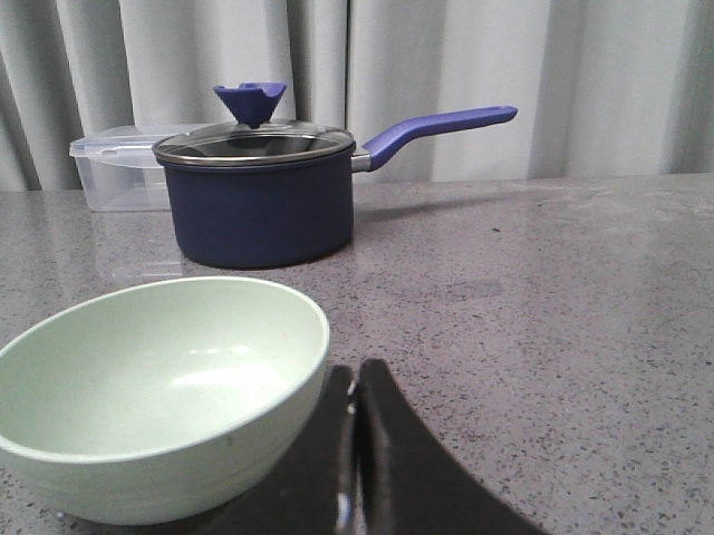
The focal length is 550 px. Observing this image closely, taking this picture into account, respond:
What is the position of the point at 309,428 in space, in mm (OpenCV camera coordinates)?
(-7, 27, 86)

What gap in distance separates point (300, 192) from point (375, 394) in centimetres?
34.2

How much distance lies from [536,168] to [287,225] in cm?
39.2

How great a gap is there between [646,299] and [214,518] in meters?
0.305

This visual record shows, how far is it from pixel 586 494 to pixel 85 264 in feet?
1.366

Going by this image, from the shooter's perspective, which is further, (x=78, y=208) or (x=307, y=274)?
(x=78, y=208)

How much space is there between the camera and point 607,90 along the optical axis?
2.153ft

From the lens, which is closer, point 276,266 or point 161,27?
point 276,266

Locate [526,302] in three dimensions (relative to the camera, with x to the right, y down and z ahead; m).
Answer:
(0.117, 0.032, 0.373)

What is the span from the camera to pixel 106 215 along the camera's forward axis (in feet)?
1.987

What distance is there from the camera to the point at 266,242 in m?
0.432

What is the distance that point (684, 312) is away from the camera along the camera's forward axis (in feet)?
1.153

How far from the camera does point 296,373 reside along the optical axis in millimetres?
265

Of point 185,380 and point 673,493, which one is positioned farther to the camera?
point 185,380

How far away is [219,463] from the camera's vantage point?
0.177m

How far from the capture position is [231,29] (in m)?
0.643

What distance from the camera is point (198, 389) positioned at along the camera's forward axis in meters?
0.283

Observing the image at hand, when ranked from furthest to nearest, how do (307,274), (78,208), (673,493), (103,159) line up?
(78,208), (103,159), (307,274), (673,493)

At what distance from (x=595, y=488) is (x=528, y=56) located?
0.533m

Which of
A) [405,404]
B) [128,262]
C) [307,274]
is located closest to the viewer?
[405,404]

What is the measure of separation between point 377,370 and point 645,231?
46.9cm

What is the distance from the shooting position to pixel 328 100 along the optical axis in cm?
66.2

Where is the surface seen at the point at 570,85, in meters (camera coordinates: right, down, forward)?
(0.258, -0.201, 0.657)
